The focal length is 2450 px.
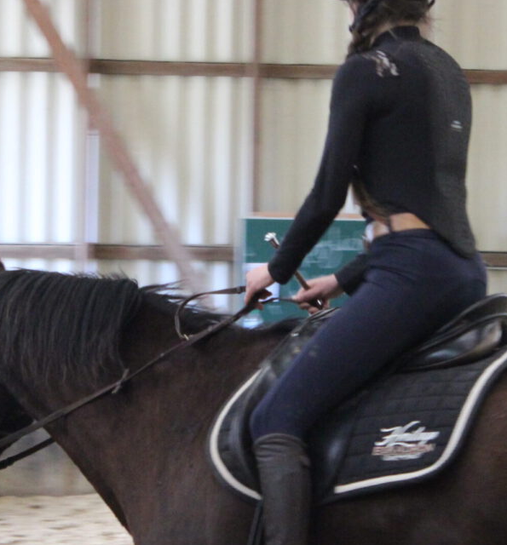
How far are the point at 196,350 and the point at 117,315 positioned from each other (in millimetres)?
252

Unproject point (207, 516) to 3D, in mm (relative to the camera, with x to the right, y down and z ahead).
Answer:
(-115, 610, 6117)

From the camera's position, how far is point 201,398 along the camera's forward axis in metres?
6.66

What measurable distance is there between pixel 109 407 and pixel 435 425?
156 centimetres

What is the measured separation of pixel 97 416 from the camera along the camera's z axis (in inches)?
275

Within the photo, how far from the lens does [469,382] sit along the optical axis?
5.71 m

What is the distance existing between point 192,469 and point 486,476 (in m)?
1.08

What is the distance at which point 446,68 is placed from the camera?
605 centimetres

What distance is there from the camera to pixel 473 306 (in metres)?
5.96

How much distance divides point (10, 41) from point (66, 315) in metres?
15.2

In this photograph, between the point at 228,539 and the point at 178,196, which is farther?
the point at 178,196

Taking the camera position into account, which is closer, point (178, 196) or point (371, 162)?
point (371, 162)

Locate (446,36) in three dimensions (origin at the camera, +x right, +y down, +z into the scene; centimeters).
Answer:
(177, -216, 2237)

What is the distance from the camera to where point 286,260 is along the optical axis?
626cm

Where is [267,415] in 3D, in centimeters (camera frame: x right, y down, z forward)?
(3, 35, 593)

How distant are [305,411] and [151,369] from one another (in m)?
1.12

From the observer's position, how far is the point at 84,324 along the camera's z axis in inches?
274

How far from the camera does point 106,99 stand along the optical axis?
22140 mm

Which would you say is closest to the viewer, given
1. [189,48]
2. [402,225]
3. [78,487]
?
[402,225]

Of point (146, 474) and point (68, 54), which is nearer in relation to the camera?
point (146, 474)

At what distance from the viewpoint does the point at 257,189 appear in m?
22.2

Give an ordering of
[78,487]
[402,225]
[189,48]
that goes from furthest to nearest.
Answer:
[189,48] > [78,487] > [402,225]

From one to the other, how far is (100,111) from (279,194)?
6.78ft
